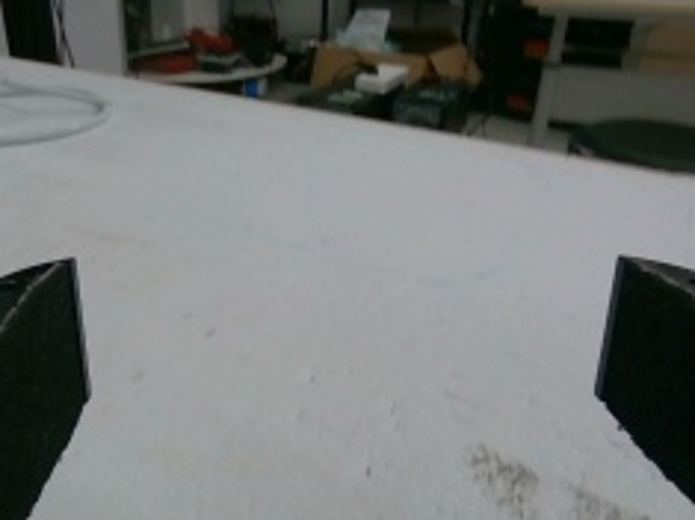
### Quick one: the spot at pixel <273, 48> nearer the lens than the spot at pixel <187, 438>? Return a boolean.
False

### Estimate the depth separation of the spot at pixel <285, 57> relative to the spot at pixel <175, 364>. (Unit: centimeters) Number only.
307

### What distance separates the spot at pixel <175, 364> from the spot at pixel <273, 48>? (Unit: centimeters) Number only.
340

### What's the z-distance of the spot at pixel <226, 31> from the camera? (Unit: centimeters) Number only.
333

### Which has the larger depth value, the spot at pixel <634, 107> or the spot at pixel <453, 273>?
spot at pixel <634, 107>

